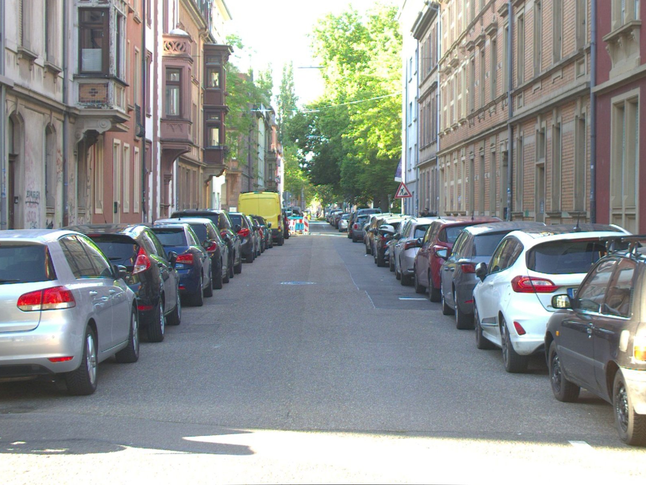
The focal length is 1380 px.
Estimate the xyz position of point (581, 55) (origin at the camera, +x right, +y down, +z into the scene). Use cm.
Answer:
(597, -430, 3191)

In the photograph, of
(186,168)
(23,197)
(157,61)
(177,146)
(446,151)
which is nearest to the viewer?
(23,197)

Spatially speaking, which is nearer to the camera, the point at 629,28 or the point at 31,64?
the point at 629,28

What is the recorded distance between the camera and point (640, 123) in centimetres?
2572

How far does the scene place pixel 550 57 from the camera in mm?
36617

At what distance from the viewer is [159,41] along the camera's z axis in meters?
51.0

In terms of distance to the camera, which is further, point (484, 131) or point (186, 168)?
point (186, 168)

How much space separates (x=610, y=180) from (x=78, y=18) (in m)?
14.0

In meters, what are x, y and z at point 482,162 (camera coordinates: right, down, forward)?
(5.98, -2.99, 51.95)

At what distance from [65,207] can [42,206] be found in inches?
102

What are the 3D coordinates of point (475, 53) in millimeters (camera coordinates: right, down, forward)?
(5949, -7305, 53824)

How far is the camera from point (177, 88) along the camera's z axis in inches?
2166

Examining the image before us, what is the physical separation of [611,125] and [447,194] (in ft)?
127

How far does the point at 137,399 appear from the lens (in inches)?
463

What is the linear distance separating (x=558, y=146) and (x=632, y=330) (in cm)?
2542

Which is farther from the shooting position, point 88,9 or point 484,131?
point 484,131

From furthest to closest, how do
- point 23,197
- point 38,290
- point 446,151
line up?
point 446,151
point 23,197
point 38,290

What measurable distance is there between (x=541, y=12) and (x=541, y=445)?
2945 cm

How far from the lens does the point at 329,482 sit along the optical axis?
8142mm

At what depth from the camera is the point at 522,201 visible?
133 feet

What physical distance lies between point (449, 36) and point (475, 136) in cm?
1335

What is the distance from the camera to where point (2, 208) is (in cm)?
2669

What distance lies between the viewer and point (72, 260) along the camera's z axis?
1195cm
